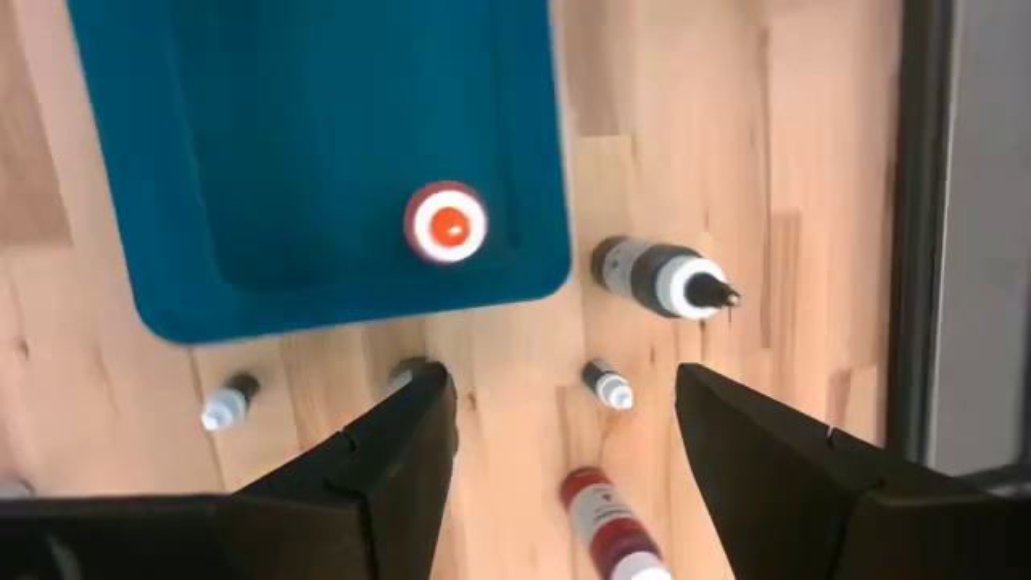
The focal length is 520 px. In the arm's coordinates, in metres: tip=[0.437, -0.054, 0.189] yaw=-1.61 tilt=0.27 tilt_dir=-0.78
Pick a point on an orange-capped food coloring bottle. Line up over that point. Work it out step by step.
Orange-capped food coloring bottle: at (447, 224)
Going straight down, the gripper lands at: (481, 281)
Gap right in the picture ≈ -0.019 m
Gap up in the picture ≈ 0.030 m
Picture right, in the arm's axes = (cos(yaw), sin(yaw)) = (cos(-1.61), sin(-1.61)) = (-0.039, -0.999)
Picture up, in the arm's axes = (-sin(yaw), cos(yaw)) = (0.999, -0.039)
Move = gap right * picture right + gap up * picture up = -0.019 * (-0.039, -0.999) + 0.030 * (0.999, -0.039) = (0.031, 0.018) m
New position = tip + move = (0.437, -0.054) + (0.031, 0.018) = (0.468, -0.036) m
Distance to move = sqrt(0.031^2 + 0.018^2) = 0.036 m
Lined up before the move (within 0.02 m)? 0.036 >= 0.02, so no
